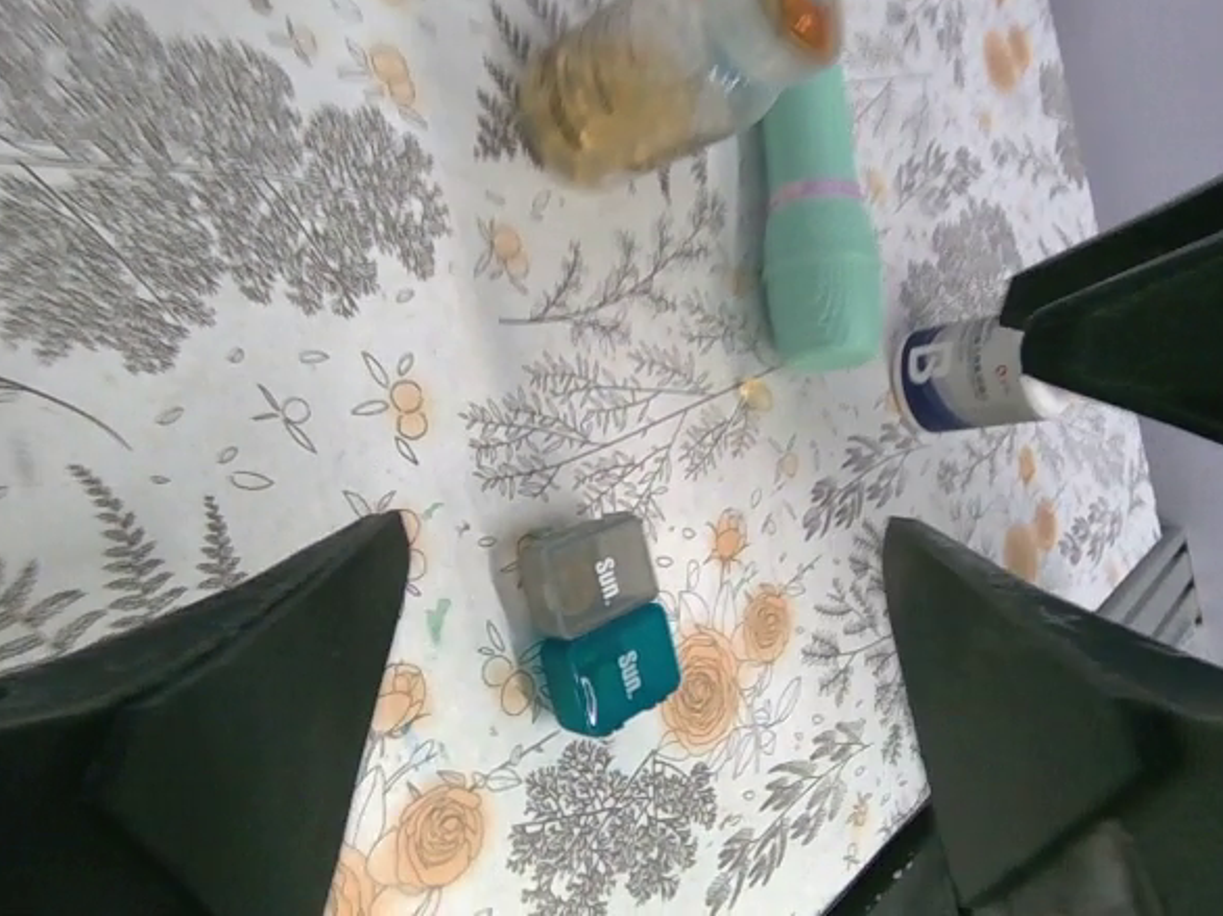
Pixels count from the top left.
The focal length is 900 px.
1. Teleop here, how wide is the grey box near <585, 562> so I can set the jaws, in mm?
38 mm
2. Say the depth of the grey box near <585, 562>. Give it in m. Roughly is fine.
0.26 m
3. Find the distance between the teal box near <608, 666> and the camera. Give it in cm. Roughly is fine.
26 cm
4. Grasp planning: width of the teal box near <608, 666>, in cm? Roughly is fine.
3 cm
